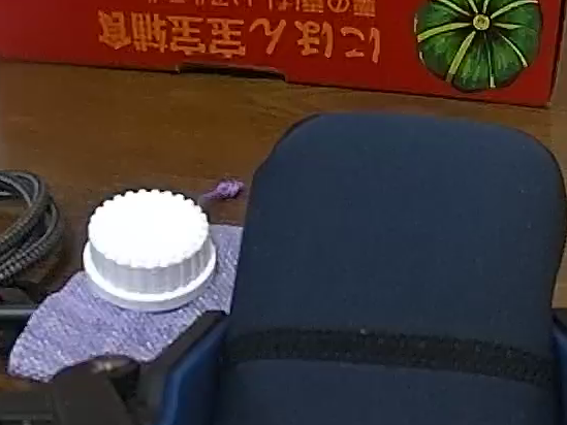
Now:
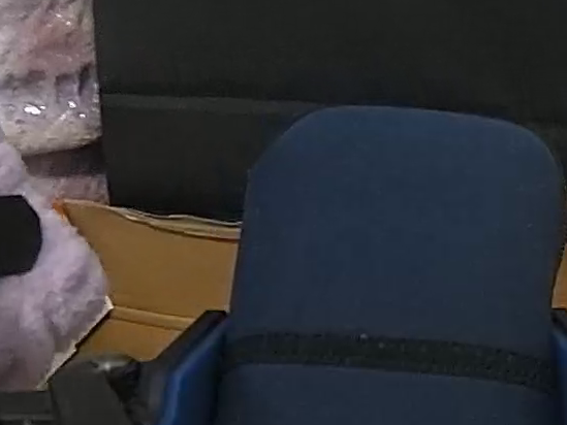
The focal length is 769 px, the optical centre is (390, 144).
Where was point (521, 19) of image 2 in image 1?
out of view
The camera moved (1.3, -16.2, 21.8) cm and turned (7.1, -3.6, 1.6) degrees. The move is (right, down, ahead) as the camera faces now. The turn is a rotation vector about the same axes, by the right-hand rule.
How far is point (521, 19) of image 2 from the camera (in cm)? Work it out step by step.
Match in image 1: out of view, so can't triangulate
Depth by eye ≈ 30.5 cm
